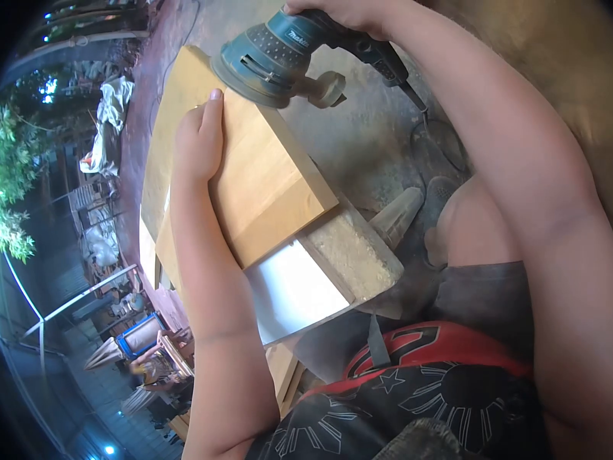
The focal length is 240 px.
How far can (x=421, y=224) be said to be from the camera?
691 millimetres

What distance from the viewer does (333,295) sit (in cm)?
29.5

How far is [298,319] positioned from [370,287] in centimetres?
13.7

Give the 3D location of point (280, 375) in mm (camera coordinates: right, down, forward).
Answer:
(-110, 545, 762)

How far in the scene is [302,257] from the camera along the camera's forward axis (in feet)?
0.999

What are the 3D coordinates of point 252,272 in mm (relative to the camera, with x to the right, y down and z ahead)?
(-89, 69, 374)

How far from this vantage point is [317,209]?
0.228m

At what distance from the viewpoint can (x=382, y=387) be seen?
206 millimetres

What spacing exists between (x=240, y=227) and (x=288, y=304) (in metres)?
0.142

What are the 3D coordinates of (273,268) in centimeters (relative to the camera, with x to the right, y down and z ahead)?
(-5.0, 5.7, 34.6)

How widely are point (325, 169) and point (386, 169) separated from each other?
21.7 centimetres

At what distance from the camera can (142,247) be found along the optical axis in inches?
37.67

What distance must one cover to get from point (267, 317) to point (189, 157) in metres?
0.288

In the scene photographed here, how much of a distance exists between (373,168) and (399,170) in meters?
0.088

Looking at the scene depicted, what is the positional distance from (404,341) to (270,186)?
0.890 ft

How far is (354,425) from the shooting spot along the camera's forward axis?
0.162 metres

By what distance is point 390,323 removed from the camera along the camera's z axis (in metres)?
0.523

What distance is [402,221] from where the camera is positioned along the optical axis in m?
0.412
